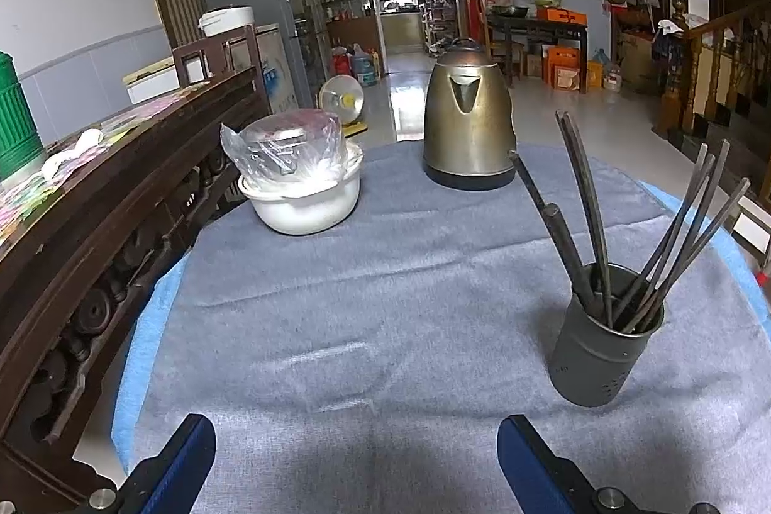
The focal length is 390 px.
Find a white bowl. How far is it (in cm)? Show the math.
Pixel: (317, 212)
Edges: (255, 209), (359, 188)
Apparent size = √((359 − 255)² + (209 − 188)²) = 106 px
Physical size ≈ 14.8 cm
Distance = focal length × physical size / apparent size = 390 × 14.8 / 106 = 54.5 cm
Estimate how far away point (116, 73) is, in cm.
141.3
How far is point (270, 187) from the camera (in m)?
0.473
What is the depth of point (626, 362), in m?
0.238
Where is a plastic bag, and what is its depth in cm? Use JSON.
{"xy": [289, 153], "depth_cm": 44.4}
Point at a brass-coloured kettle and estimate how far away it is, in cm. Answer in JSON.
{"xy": [467, 110], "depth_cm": 47.9}
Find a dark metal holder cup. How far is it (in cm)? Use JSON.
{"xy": [593, 360], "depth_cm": 25.0}
